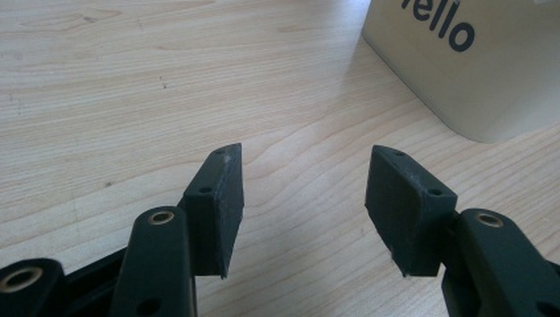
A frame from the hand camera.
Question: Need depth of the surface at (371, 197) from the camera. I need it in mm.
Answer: Roughly 103 mm.

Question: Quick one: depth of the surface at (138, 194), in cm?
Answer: 13.4 cm.

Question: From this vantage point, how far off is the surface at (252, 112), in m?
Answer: 0.171 m from the camera.

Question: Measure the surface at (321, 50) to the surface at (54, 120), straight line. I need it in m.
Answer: About 0.175 m, straight-line.

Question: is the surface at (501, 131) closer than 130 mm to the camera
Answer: no

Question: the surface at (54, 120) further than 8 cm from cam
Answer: yes

